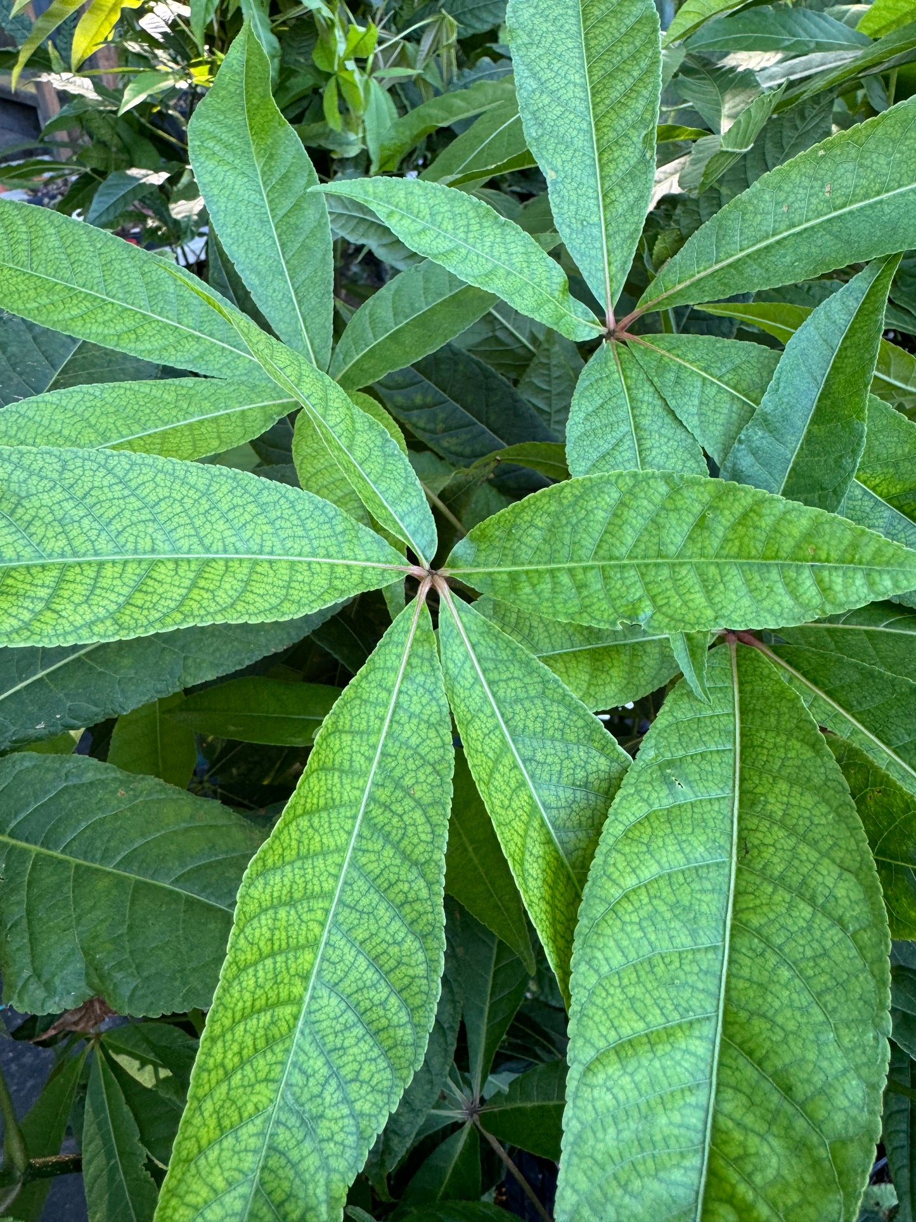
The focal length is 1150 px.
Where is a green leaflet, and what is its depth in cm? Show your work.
Position in the image: (532, 768)
Edge pixels: (462, 602), (565, 991)
Apparent span = sqrt((565 - 462)**2 + (991 - 602)**2) = 402 px
True span ~ 9.5 cm
Depth = focal length * true span / apparent span = 1150 * 9.5 / 402 = 27.2 cm
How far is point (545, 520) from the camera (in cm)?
27.1
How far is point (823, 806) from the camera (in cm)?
26.5
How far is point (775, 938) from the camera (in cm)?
25.1
